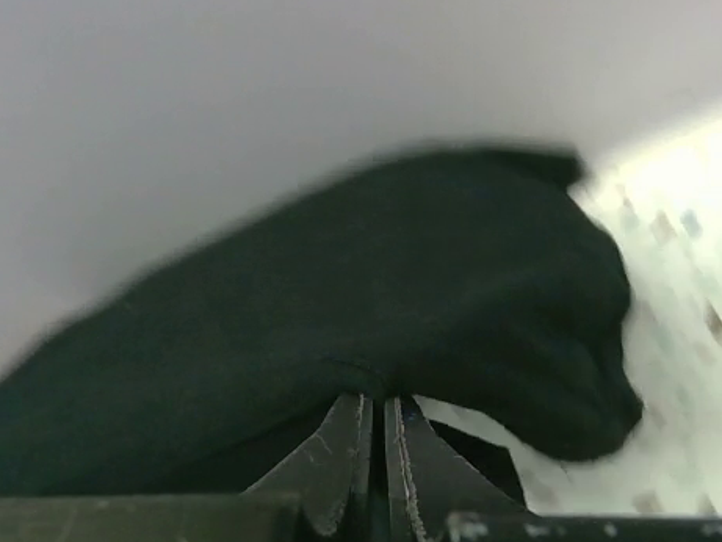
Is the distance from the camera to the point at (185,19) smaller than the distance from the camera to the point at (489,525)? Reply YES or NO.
NO
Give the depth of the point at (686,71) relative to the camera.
498 millimetres
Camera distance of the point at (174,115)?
526 millimetres
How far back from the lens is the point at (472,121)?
537 millimetres
